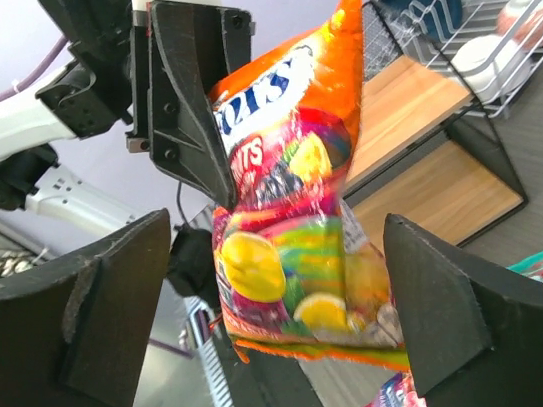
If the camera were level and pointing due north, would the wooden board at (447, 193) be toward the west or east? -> east
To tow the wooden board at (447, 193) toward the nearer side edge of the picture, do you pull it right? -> yes
